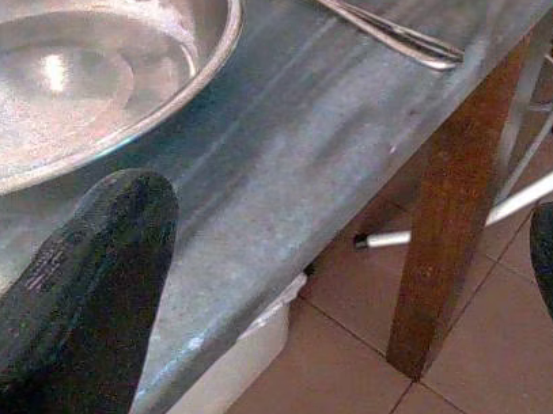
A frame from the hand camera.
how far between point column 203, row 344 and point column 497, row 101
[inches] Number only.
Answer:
14.0
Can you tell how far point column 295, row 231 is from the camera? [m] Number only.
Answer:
0.169
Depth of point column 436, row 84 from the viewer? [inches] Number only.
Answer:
8.2
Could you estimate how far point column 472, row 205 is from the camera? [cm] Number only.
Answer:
51.5
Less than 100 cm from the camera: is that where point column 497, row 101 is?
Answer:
yep
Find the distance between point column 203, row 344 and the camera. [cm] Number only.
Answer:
15.0
